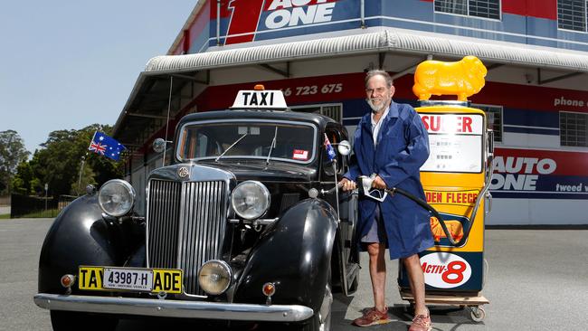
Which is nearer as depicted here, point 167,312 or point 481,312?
point 167,312

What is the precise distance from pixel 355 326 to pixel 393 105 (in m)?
1.86

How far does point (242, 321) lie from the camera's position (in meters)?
3.19

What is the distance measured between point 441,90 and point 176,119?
16963 millimetres

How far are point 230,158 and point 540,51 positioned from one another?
12.5m

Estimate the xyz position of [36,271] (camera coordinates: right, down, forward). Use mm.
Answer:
(-3683, 1521, 7723)

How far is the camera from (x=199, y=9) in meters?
18.8

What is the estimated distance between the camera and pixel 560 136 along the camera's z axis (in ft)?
53.7

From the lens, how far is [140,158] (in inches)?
1398

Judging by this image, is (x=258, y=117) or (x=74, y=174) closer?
(x=258, y=117)

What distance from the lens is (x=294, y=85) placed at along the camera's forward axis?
15.5 metres

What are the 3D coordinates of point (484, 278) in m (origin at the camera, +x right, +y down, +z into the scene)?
(1.68, 0.99, 4.76)

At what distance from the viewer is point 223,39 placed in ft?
52.4

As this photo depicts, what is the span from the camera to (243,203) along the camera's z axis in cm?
352

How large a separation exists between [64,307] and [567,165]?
16.2 meters

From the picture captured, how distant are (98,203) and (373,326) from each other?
7.93ft

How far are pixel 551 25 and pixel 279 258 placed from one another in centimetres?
1575

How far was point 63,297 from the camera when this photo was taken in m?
3.23

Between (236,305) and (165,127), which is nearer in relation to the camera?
(236,305)

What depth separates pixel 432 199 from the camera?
4742mm

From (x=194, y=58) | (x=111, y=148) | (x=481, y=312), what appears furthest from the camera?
(x=194, y=58)

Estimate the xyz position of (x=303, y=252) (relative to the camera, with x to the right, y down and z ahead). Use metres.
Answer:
(0.06, 0.52, 3.24)

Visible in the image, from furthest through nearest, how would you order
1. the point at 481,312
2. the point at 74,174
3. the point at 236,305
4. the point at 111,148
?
the point at 74,174 → the point at 111,148 → the point at 481,312 → the point at 236,305
